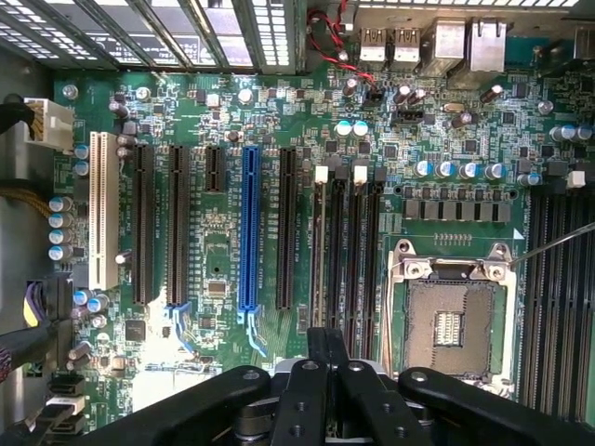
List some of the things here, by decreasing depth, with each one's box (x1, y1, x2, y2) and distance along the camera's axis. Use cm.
- green motherboard: [55, 51, 593, 430]; 20.8 cm
- white cable connector: [23, 98, 74, 153]; 18.9 cm
- red wire: [307, 0, 376, 86]; 17.9 cm

